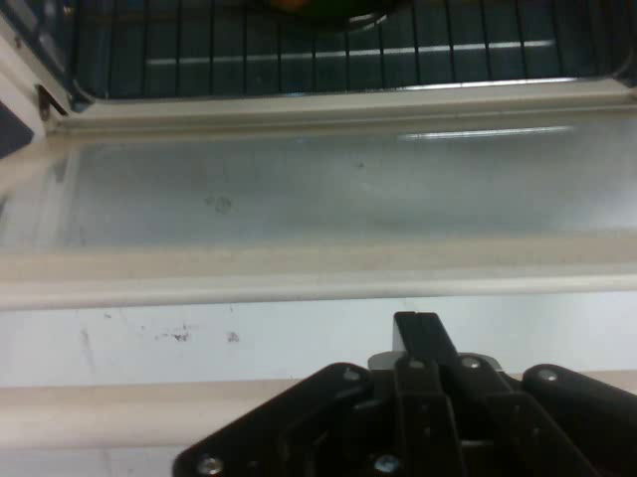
Which is further off, the rack located at <299, 49> or the surface at <579, 391>? Use a full sentence.
Answer: Between the rack located at <299, 49> and the surface at <579, 391>, the one lying at greater depth is the rack located at <299, 49>.
What is the depth value of the surface at <422, 181>? [millimetres] Use a full sentence.
Answer: In this image, the depth of the surface at <422, 181> is roughly 430 millimeters.
Is the camera more than 300 millimeters away from the surface at <556, 121>?
Answer: Yes
Estimate the distance from the camera to the surface at <486, 175>. [millimetres] Use a full sentence.
Answer: The z-distance from the camera to the surface at <486, 175> is 428 millimeters.
What's the range from the camera to the surface at <207, 99>? [millimetres] Use a full sentence.
Answer: From the lens, the surface at <207, 99> is about 430 millimeters away.
I'd like the distance from the camera to the surface at <461, 115>. [millimetres] Use a full sentence.
Answer: Seen from the camera, the surface at <461, 115> lies at a depth of 439 millimeters.
How far away does the surface at <281, 182> sit from the point where this was shot? [millimetres] Use a full sentence.
Answer: Looking through the camera, the surface at <281, 182> is about 437 millimeters away.
